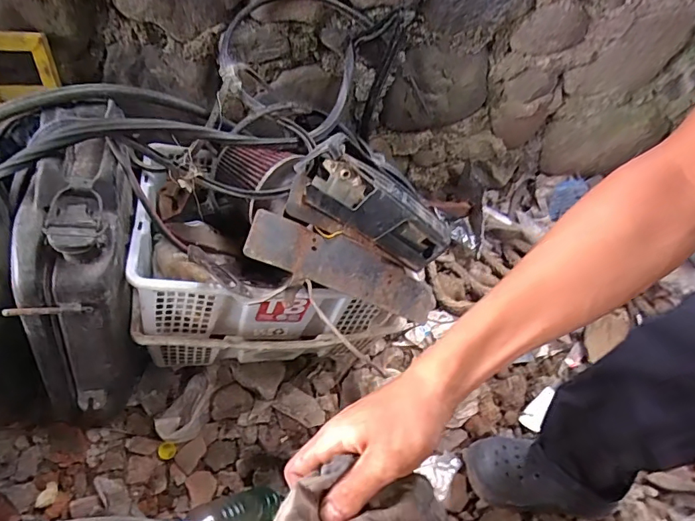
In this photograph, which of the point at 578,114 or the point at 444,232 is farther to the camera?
the point at 578,114

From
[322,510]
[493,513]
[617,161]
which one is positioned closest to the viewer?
[322,510]

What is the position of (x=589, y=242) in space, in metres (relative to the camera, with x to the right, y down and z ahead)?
(0.170, -0.013, 0.336)

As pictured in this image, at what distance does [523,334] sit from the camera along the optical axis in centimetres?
33.5

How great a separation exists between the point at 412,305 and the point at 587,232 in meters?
0.454

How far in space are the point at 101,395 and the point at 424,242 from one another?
22.87 inches

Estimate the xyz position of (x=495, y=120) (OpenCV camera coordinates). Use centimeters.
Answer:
(34.7, -33.1, 111.4)

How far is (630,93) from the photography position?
110.0 centimetres

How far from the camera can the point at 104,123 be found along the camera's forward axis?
588 mm

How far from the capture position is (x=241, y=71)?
809mm

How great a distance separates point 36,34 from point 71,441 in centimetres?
71.1

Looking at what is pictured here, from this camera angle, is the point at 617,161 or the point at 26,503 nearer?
the point at 26,503

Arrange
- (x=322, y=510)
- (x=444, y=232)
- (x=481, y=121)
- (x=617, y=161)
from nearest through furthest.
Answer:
(x=322, y=510) < (x=444, y=232) < (x=481, y=121) < (x=617, y=161)

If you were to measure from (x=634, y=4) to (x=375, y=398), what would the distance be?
1.007 metres

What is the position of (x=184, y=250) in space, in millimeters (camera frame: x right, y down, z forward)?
(-248, -16, 691)

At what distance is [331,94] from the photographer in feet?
3.190

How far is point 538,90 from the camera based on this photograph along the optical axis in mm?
1063

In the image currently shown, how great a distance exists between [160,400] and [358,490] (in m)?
0.724

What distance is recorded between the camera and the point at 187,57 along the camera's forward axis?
0.836 meters

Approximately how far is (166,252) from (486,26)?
74.5cm

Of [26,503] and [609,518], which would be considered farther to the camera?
[609,518]

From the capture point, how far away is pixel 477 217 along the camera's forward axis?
1.182m

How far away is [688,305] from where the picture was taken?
0.511m
